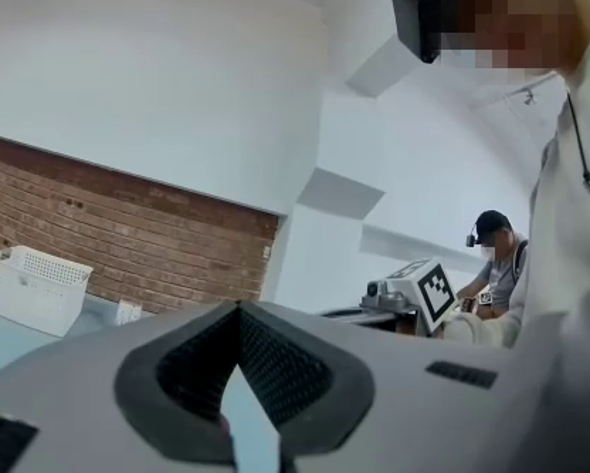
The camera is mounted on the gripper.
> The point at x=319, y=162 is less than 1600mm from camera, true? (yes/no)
yes
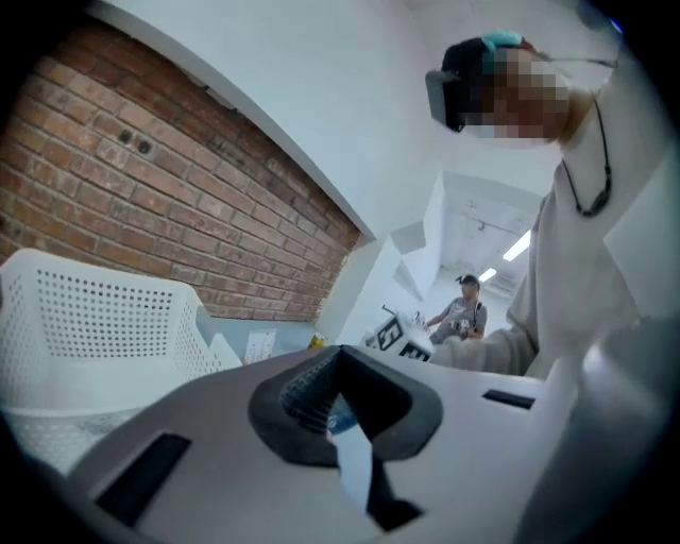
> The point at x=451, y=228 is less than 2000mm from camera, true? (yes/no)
no
